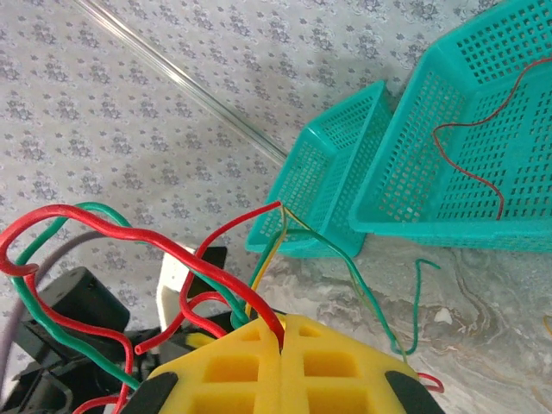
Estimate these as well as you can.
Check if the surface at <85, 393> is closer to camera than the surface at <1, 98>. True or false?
True.
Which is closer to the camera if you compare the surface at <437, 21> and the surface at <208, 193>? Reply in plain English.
Between the surface at <437, 21> and the surface at <208, 193>, the one more in the foreground is the surface at <437, 21>.
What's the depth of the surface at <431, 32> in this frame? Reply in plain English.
The camera is separated from the surface at <431, 32> by 20.7 inches.
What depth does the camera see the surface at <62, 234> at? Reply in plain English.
The surface at <62, 234> has a depth from the camera of 27.1 inches.
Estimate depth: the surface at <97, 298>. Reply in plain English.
Looking through the camera, the surface at <97, 298> is about 10.6 inches away.
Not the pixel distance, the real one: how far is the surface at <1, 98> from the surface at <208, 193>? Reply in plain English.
Measured point to point, the surface at <1, 98> and the surface at <208, 193> are 18.4 inches apart.
